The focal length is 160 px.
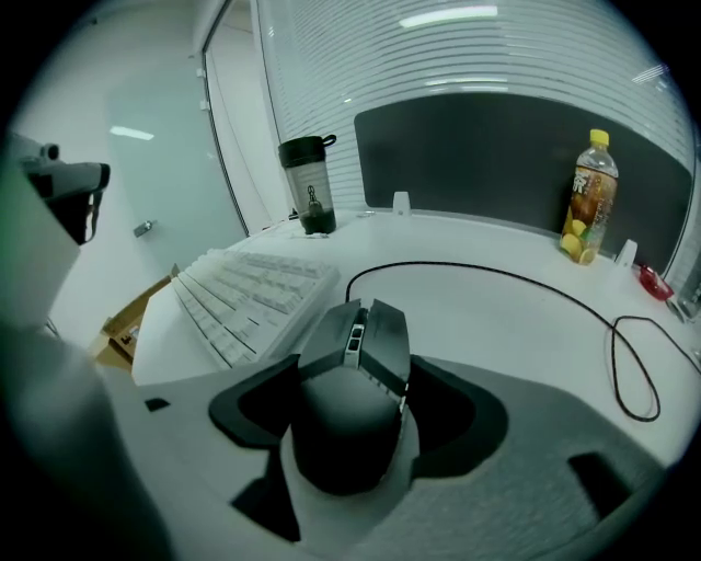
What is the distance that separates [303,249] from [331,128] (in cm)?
38.4

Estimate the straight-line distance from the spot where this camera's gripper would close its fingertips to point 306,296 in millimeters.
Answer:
58

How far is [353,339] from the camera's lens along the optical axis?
10.1cm

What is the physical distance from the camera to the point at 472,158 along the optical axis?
0.229 meters

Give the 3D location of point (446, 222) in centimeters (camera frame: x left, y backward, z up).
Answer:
(-19.7, -30.9, 10.9)

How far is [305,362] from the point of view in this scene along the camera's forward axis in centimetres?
8.9

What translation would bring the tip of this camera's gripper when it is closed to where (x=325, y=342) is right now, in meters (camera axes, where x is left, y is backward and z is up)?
(0.010, 0.006, 0.010)

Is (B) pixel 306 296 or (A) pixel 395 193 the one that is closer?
(B) pixel 306 296

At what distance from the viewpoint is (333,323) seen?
4.46 inches

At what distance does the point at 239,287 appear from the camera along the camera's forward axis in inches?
6.52

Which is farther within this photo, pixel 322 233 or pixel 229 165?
pixel 229 165

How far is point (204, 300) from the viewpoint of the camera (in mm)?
161

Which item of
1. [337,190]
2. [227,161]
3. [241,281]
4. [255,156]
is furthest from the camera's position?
[255,156]

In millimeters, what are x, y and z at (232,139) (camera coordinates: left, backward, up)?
(1144, -1109, 1307)

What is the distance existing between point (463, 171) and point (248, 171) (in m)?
1.919

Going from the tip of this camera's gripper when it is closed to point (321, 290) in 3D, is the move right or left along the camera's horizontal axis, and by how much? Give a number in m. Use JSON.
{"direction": "left", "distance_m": 0.021}

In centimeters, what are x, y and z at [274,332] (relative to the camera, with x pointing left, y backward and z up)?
(5.8, -11.4, -4.3)

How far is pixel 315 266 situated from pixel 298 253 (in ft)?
0.478

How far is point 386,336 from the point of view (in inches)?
4.05

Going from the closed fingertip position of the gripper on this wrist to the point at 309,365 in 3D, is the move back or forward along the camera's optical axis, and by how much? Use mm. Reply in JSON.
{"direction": "back", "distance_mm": 19}

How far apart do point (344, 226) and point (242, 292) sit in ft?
0.900

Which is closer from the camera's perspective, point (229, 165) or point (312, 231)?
point (312, 231)

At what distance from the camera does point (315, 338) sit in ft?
0.343

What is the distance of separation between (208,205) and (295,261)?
1473 millimetres

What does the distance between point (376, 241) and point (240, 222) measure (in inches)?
57.11

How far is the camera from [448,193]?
29.6 centimetres

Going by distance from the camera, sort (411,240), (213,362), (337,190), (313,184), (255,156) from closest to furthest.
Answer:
(213,362), (411,240), (313,184), (337,190), (255,156)
